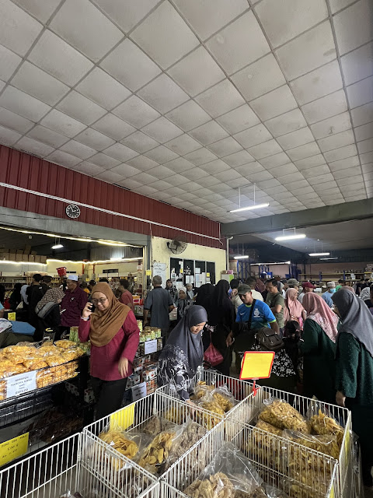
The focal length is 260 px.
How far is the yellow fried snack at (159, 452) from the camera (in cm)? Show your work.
Opposite edges: (173, 431), (144, 468)
True size ≈ 21.5 cm
Apparent size = √((173 - 144)² + (468 - 431)²) = 47 px
Distance = focal length × true size / apparent size = 260 × 21.5 / 47 = 118.9 cm
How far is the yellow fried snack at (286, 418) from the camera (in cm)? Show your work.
Opposite edges: (262, 407), (308, 432)
True size ≈ 29.9 cm
Apparent size = √((308 - 262)² + (432 - 407)²) = 52 px
Distance = focal length × true size / apparent size = 260 × 29.9 / 52 = 149.5 cm
